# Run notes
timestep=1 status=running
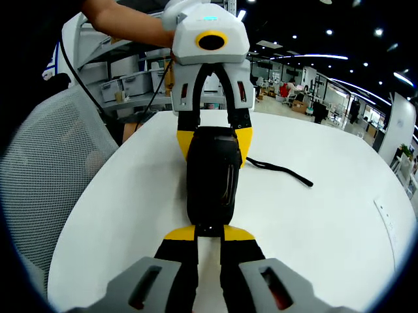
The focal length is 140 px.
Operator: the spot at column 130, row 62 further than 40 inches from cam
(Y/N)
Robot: Y
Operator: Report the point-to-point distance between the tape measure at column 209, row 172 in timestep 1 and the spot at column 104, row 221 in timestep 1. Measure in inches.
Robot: Just about 5.8 inches.
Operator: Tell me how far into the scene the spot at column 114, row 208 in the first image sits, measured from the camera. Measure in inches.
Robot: Maybe 5.5 inches.
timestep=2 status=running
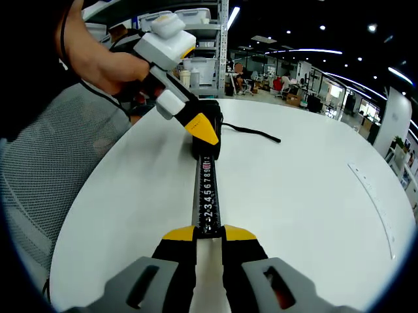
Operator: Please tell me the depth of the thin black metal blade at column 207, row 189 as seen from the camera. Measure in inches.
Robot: It's roughly 6.1 inches from the lens.
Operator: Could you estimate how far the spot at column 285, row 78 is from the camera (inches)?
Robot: Around 146.6 inches.
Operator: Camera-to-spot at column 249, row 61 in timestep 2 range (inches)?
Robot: 183.6 inches from the camera.
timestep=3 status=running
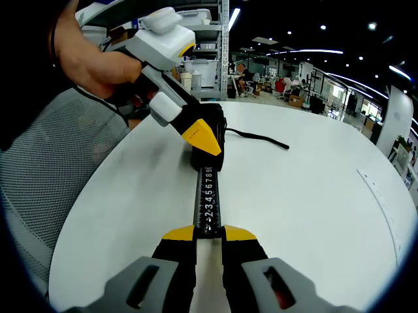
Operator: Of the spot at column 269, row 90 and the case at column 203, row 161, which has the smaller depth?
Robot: The case at column 203, row 161, I think.
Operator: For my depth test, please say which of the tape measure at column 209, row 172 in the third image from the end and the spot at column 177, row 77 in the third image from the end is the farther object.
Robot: It's the spot at column 177, row 77 in the third image from the end.
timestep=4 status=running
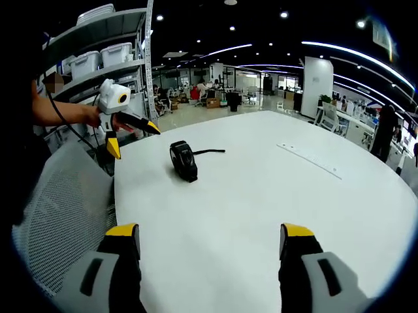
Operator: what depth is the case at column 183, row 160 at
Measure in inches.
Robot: Estimated at 12.7 inches.
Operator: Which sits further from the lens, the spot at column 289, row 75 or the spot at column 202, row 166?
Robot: Probably the spot at column 289, row 75.
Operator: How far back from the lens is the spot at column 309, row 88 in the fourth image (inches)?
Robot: The spot at column 309, row 88 in the fourth image sits about 146.8 inches away.
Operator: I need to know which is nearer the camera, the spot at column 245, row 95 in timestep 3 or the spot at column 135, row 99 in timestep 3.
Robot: The spot at column 135, row 99 in timestep 3 is closest.
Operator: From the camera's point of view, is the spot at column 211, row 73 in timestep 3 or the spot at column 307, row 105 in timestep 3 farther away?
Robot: The spot at column 307, row 105 in timestep 3 lies farther out.
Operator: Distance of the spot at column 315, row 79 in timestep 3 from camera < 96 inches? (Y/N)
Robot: N
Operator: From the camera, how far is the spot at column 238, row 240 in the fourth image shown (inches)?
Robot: The spot at column 238, row 240 in the fourth image shown sits about 8.1 inches away.
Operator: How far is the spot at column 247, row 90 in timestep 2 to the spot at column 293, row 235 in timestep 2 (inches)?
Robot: Approximately 183.0 inches.
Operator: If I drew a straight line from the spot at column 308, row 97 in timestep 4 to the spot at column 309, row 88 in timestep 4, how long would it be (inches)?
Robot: It comes to 13.0 inches.
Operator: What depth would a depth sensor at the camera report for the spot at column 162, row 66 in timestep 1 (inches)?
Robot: Close to 39.6 inches.
